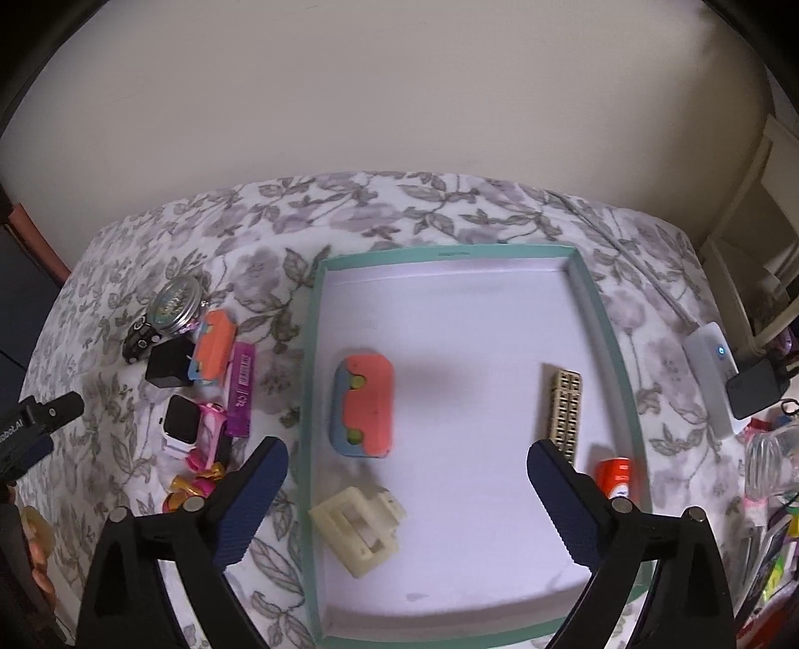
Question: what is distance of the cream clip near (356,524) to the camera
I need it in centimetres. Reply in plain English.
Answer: The z-distance from the camera to the cream clip near (356,524) is 15.9cm.

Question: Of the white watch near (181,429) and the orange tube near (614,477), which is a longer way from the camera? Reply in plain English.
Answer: Of the white watch near (181,429) and the orange tube near (614,477), the one sitting further away is the white watch.

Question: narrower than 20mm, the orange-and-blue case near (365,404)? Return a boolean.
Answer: False

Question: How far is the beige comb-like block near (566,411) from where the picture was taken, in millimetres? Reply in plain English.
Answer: The depth of the beige comb-like block near (566,411) is 187mm.

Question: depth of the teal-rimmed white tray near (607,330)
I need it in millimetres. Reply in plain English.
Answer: Relative to the camera, the teal-rimmed white tray near (607,330) sits at a depth of 205mm.

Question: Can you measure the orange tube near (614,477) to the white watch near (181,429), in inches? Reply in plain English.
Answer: The vector from the orange tube near (614,477) to the white watch near (181,429) has a length of 12.4in.

